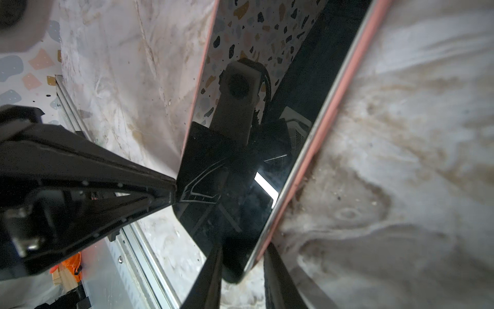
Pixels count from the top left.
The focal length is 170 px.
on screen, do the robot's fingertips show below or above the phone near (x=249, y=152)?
below
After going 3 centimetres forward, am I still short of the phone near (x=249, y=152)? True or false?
false
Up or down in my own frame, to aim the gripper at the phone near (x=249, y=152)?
up
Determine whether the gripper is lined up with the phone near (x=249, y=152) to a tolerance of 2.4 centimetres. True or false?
false
